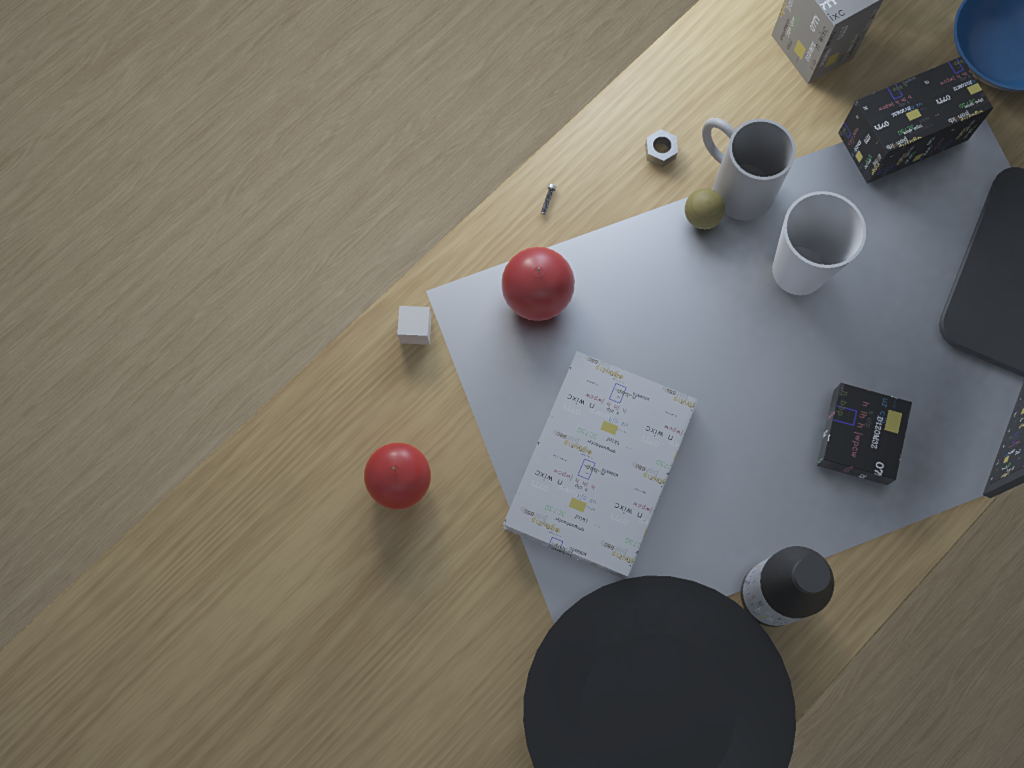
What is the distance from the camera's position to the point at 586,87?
2.203 meters

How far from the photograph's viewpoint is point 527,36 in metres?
2.231

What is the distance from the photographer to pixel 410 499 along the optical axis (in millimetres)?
1179

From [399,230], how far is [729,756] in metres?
1.226

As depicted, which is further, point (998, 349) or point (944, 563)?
point (944, 563)

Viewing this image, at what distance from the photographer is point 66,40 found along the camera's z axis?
7.315 feet

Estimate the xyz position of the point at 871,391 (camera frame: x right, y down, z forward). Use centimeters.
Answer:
(36.0, 0.8, 122.1)

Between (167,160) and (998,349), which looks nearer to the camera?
(998,349)

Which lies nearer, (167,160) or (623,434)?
(623,434)

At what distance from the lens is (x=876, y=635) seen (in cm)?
194.3

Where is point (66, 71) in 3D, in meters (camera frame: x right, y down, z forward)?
(-0.809, -0.567, 2.213)

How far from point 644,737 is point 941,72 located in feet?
2.432

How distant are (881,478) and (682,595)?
0.231m

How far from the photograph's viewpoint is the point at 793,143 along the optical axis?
47.85 inches

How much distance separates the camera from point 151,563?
3.958 ft

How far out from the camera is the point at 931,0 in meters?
1.374

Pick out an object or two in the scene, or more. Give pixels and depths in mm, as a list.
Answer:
- mug [757, 158]: 1297 mm

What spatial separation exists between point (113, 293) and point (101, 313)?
0.132 feet
